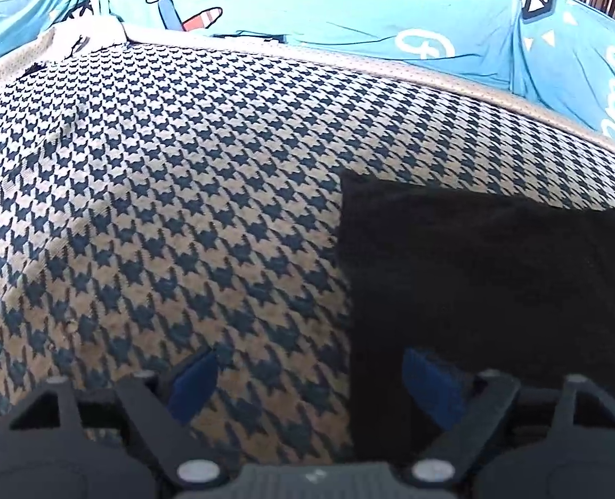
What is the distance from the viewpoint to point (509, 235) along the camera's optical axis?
23.4cm

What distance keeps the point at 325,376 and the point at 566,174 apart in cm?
31.7

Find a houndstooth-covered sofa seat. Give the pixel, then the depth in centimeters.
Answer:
[146, 225], 23.7 centimeters

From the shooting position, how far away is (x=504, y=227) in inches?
9.40

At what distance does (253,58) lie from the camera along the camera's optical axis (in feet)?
1.518

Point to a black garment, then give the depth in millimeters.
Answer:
[520, 298], 200 millimeters

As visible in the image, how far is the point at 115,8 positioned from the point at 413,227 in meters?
0.642

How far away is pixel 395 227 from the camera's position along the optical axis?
228mm

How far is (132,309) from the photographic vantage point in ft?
0.628

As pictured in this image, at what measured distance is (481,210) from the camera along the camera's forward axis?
0.820 feet

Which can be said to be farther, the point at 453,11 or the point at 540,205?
the point at 453,11

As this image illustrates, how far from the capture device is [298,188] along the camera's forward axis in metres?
0.280

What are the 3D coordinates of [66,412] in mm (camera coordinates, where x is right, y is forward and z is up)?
(-52, 69, -35)

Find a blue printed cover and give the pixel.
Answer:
[307, 5]

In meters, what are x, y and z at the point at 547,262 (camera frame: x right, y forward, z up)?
(0.153, 0.221, -0.008)

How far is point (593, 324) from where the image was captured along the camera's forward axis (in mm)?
189

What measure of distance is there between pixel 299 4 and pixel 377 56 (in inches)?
5.20

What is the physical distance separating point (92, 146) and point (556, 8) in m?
0.554

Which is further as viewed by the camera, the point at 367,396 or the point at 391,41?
the point at 391,41
